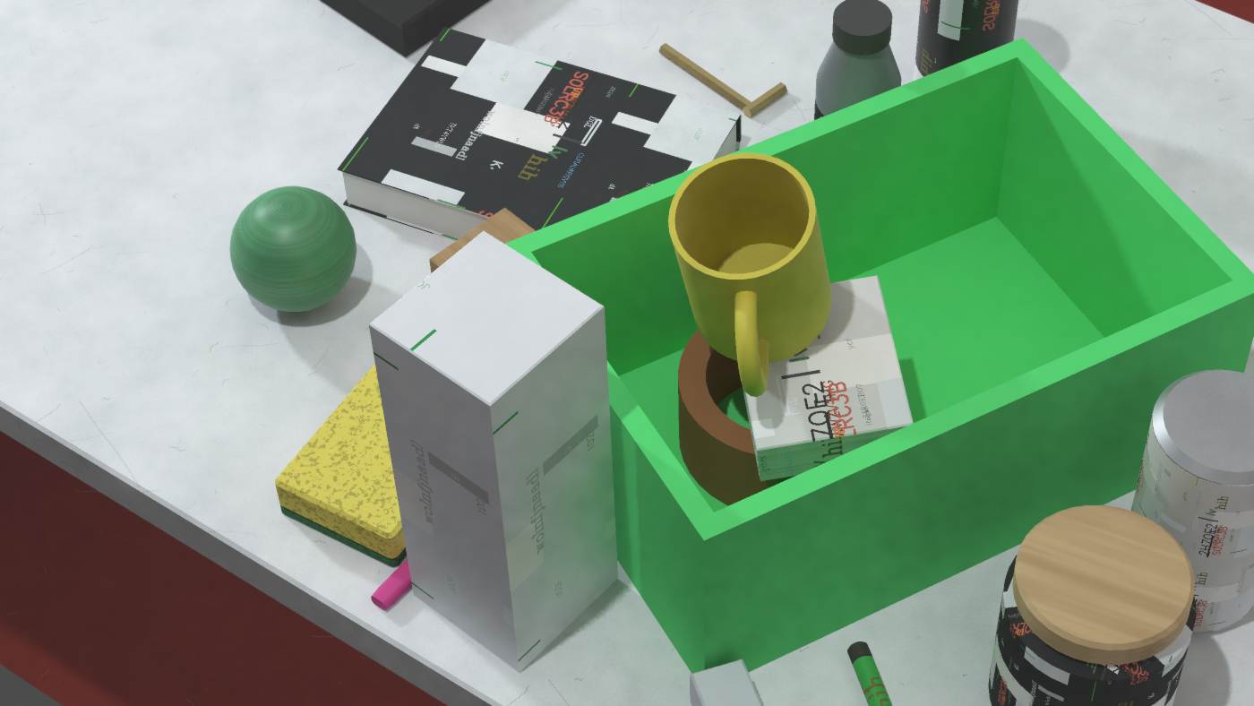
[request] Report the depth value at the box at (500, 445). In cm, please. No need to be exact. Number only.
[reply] 99
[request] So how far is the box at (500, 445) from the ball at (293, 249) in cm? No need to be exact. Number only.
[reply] 28
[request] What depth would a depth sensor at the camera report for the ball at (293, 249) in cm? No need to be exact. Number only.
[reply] 122
